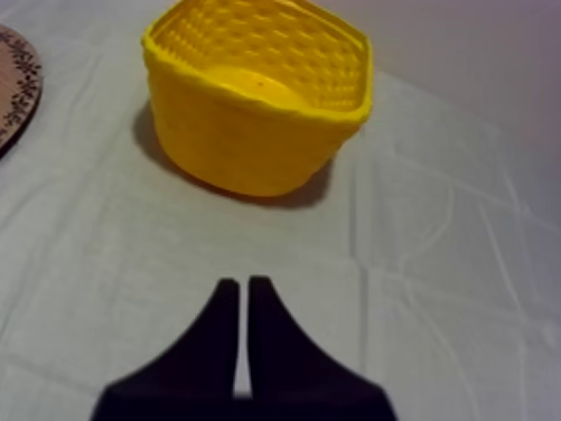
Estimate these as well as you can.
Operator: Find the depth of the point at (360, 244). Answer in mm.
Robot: That's 371 mm.
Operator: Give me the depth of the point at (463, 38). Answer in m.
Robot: Close to 0.560 m.
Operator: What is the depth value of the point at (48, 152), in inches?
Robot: It's roughly 12.5 in from the lens.
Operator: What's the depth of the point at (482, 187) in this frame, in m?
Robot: It's 0.510 m away.
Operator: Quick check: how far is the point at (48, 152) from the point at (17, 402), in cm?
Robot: I get 20.3 cm.
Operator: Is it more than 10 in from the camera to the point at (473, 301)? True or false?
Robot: True.
